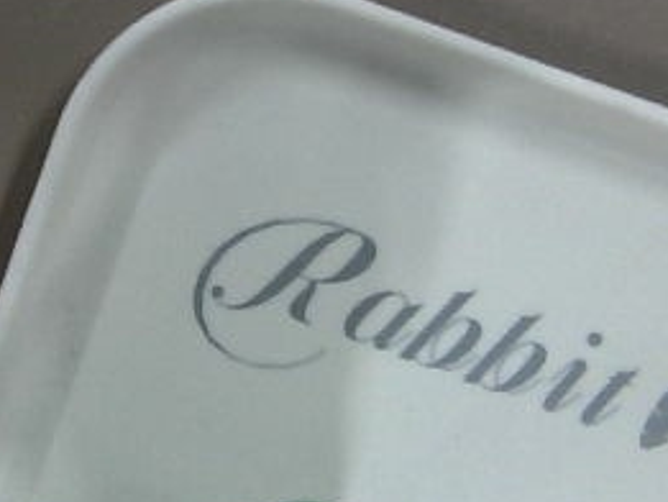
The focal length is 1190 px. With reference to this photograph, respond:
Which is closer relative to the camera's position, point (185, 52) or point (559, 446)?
point (185, 52)

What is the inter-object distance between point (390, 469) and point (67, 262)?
2.56 inches

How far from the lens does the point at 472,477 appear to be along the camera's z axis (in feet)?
0.691

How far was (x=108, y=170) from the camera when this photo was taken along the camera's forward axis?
19.4cm

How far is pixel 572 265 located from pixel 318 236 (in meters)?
0.043

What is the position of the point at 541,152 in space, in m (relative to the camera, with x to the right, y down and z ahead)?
(0.034, -0.017, 0.203)

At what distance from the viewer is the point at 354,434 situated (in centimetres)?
20.8

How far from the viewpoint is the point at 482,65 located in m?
0.190

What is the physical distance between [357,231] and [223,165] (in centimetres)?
2.5

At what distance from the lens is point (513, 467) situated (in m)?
0.211

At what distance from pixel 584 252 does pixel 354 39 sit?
0.053 m

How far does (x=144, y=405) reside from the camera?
20.4 centimetres

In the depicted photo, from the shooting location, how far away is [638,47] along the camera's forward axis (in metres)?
0.203

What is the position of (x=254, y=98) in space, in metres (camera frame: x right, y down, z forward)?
(-0.013, -0.025, 0.197)

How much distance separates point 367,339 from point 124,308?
1.63 inches

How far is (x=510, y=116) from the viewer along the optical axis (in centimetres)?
20.0

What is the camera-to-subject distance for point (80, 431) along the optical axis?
0.203 meters

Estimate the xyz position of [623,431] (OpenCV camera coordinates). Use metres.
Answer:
(0.048, 0.030, 0.211)

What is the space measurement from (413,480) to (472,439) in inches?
0.48
